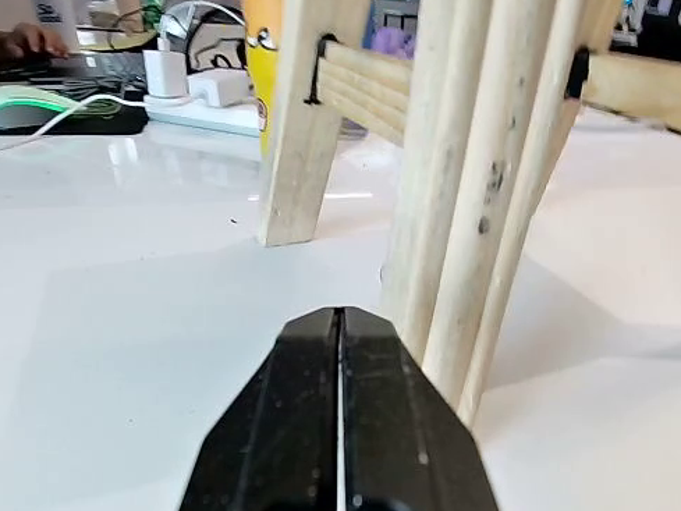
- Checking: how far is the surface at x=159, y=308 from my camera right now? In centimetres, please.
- Maybe 21.9 cm.
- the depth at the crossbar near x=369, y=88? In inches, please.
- Estimated at 7.2 in.
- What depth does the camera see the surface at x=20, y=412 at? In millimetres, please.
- Around 155 mm.
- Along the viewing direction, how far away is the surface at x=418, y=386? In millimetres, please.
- 66 mm from the camera.
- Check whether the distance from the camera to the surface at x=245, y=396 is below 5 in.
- Yep.
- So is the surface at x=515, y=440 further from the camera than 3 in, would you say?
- Yep.
